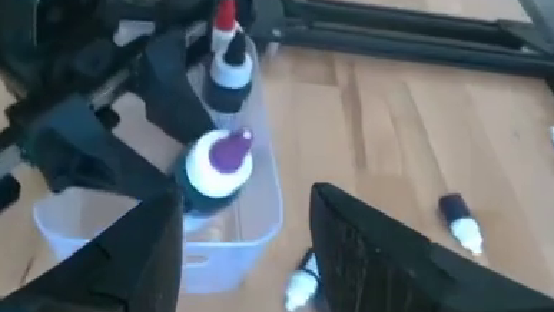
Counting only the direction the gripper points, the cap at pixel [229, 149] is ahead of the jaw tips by 7.8 centimeters.
